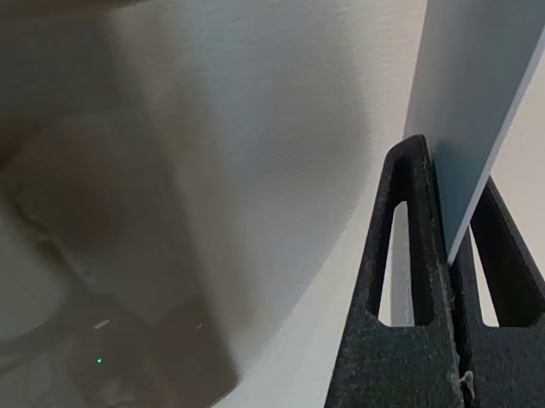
Ranking the surface at column 105, row 97 and the surface at column 62, row 362 by depth, the farther comes out as the surface at column 62, row 362.
Weighing the surface at column 273, row 367 against the surface at column 178, row 122 for camera distance, the nearer is the surface at column 178, row 122.
The difference in camera distance, the surface at column 292, row 388 minus the surface at column 105, row 229, is 4.4 inches.
The distance between the camera and the surface at column 43, row 86 comes out to 5.1 inches.
